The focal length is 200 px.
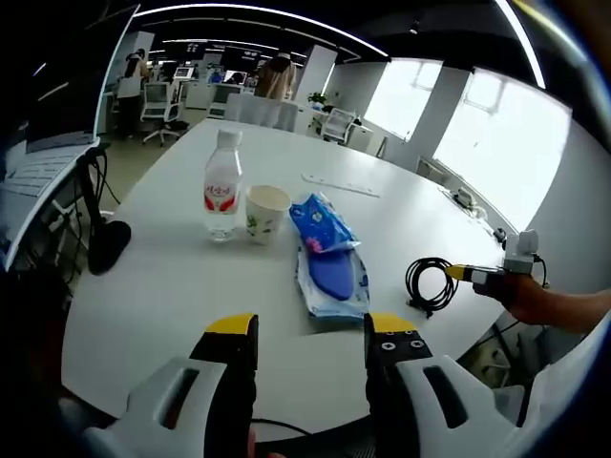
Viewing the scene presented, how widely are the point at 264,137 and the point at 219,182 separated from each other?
0.68 meters

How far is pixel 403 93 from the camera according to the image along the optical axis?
305.2 cm

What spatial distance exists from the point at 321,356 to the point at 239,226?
252 millimetres

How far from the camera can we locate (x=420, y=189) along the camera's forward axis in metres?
1.06

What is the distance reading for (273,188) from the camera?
32.9 centimetres

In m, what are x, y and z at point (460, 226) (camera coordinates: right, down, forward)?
(0.777, -0.004, 0.844)

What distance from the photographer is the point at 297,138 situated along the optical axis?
3.153ft

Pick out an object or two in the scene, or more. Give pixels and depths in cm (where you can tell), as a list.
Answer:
- water bottle (222,188)
- white counter (162,286): 20.5 cm
- paper cup (264,212): 28.4 cm

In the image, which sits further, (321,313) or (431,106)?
(431,106)

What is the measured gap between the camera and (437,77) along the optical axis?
2201 mm

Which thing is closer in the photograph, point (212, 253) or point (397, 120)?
point (212, 253)

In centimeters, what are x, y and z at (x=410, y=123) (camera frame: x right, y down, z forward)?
(178.9, -186.9, 296.9)

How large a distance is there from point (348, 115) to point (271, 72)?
155.5 cm

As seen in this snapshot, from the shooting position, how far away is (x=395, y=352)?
0.07 m

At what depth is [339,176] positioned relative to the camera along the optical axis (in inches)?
28.03

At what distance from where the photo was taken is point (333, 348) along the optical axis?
0.744 feet

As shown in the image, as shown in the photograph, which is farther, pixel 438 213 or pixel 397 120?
pixel 397 120

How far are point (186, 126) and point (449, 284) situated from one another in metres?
3.65
